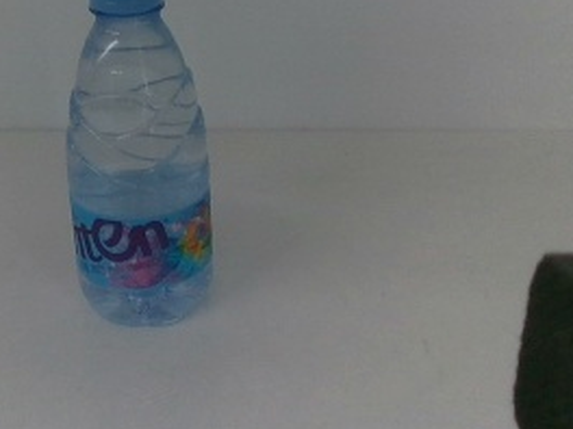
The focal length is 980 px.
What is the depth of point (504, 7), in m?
0.605
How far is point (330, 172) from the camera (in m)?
0.598
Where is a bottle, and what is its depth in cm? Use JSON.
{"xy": [135, 135], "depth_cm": 42.5}
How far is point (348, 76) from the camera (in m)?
0.634
